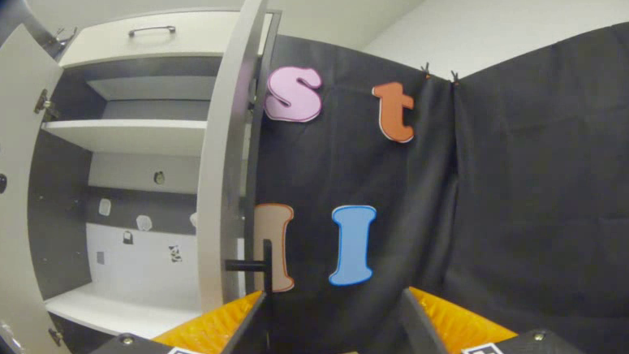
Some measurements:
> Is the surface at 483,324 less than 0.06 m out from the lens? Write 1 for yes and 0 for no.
0
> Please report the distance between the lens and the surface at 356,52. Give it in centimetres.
82.0 cm from the camera.
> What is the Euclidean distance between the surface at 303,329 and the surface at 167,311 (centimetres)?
Somewhere around 44.8 cm.
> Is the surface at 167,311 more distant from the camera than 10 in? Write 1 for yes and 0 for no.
1
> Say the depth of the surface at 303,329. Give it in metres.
0.727 m from the camera.
